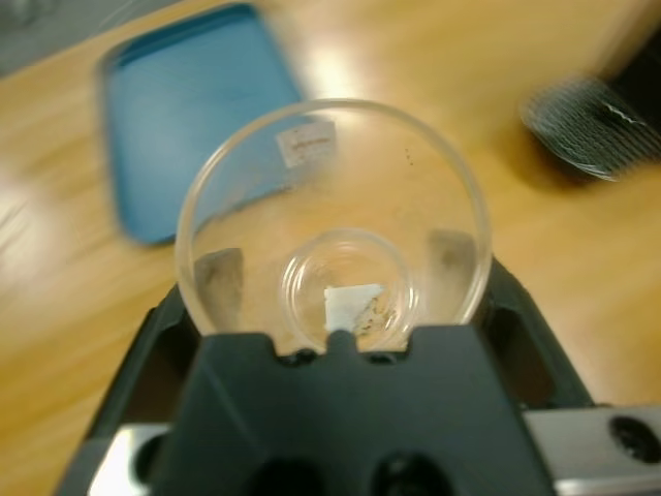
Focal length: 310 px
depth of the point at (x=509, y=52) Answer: 27.2 centimetres, roughly.
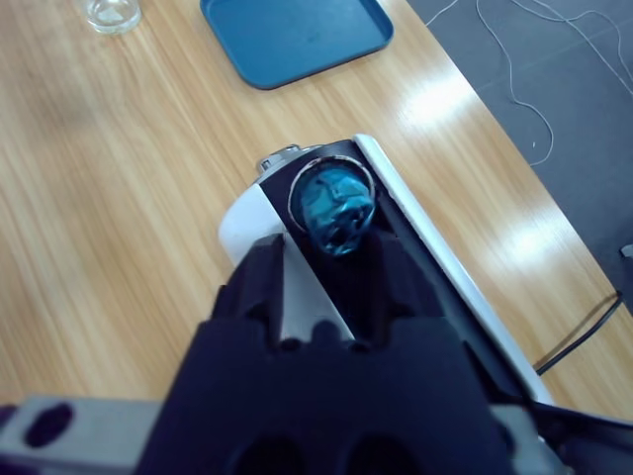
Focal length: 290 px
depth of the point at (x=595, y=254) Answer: 134.4 centimetres, roughly.
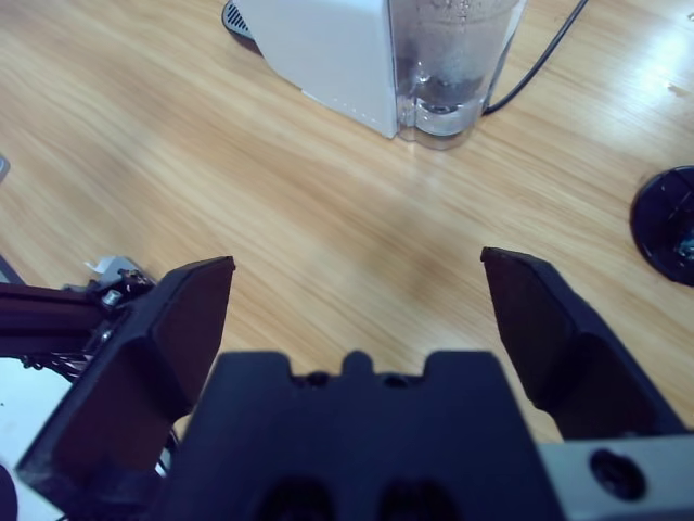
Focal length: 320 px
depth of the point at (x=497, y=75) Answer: 27.9 centimetres, roughly.
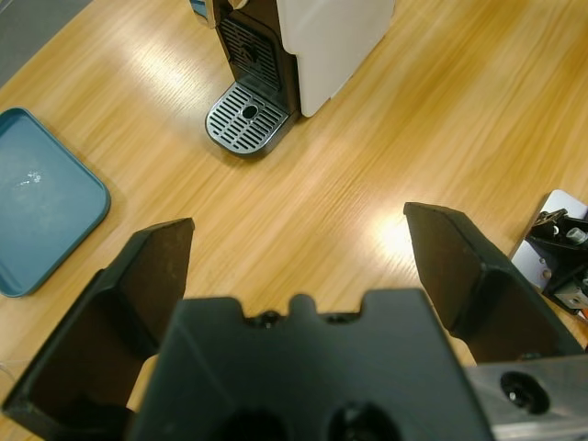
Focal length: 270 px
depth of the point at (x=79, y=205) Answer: 32.8 centimetres, roughly.
